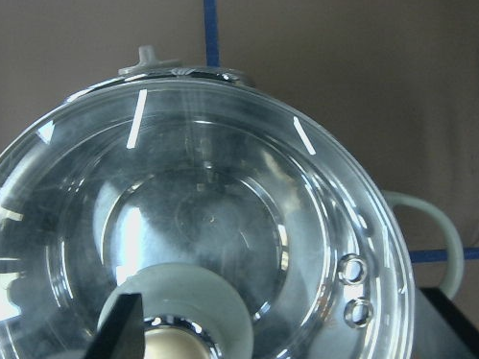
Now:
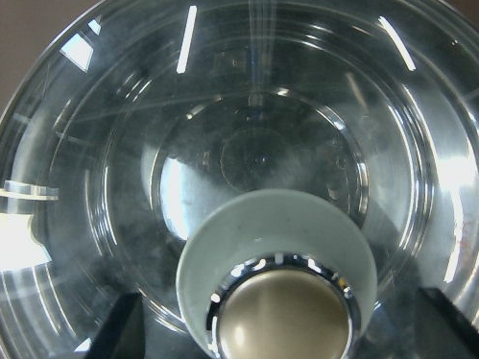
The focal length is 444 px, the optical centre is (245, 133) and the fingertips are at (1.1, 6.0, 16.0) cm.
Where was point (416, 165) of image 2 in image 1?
[327, 229]
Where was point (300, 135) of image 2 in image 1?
[229, 202]
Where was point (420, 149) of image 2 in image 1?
[330, 216]
